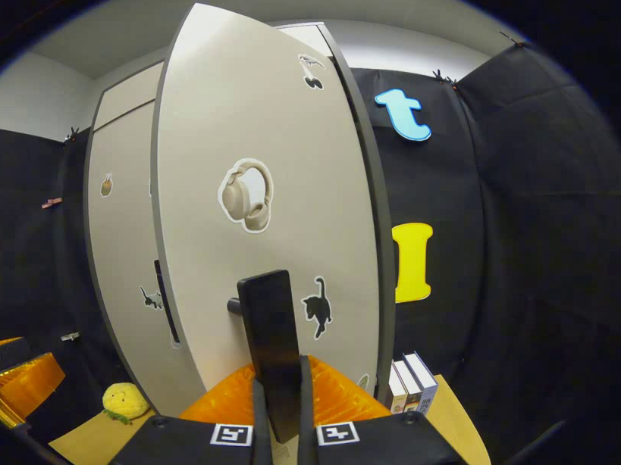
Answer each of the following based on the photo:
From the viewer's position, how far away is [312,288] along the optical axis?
0.14 m

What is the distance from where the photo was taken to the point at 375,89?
63.9 cm

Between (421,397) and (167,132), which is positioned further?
(421,397)

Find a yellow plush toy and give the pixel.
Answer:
(124, 401)

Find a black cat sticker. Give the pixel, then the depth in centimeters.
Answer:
(318,306), 14.6 centimeters

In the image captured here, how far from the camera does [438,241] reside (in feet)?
2.20

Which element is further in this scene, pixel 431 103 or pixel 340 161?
pixel 431 103

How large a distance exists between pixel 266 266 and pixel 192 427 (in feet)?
0.32

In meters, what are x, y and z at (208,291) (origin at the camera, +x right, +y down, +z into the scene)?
(-0.049, 0.032, 0.107)

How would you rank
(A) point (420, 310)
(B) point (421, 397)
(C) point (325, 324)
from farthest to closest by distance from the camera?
(A) point (420, 310), (B) point (421, 397), (C) point (325, 324)

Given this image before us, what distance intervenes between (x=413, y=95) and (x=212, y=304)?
0.92m

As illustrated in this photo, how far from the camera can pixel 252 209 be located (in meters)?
0.13

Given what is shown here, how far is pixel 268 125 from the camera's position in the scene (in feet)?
0.46

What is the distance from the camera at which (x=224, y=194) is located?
11.7 centimetres

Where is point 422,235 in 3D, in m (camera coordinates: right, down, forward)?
(0.328, 0.006, 0.657)

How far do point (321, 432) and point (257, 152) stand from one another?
155mm

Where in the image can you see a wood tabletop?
[100,442]

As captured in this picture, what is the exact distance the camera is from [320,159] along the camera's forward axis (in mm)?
161

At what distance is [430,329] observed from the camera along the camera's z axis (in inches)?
26.39

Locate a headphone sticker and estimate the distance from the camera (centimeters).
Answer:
(246, 196), 12.6 centimeters

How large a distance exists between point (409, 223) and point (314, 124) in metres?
0.56
